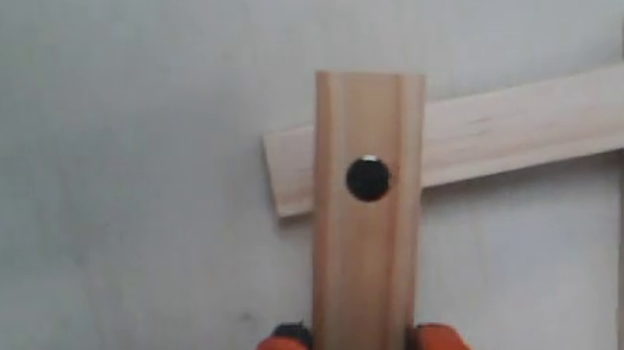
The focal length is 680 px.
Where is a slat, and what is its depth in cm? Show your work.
Position in the image: (367, 111)
Edges: (314, 313), (412, 315)
Size in pixels = sqrt((412 - 314)**2 + (315 - 313)**2) = 98 px
Actual size ~ 1.6 cm
Depth = focal length * actual size / size in pixels = 680 * 1.6 / 98 = 11.1 cm
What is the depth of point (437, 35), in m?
0.146
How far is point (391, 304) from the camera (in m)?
0.108
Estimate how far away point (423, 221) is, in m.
0.153
